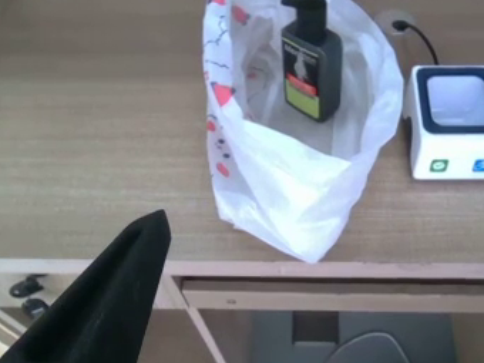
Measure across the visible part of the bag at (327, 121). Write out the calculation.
Physical size ≈ 20.0 cm
Edges: (207, 121), (397, 121)
Size in the image = 397 - 207 = 190 px
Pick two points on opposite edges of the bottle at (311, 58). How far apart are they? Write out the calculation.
Physical size ≈ 6.5 cm
Edges: (282, 58), (342, 58)
Size in the image = 342 - 282 = 60 px
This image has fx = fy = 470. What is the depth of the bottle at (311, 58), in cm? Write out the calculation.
Depth = focal length · physical size / size in the image = 470 · 6.5 / 60 = 50.9 cm
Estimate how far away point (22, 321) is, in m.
0.682
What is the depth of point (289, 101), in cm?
55.5
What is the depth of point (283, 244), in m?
0.414
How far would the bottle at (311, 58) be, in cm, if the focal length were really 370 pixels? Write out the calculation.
Depth = focal length · physical size / size in the image = 370 · 6.5 / 60 = 40.1 cm
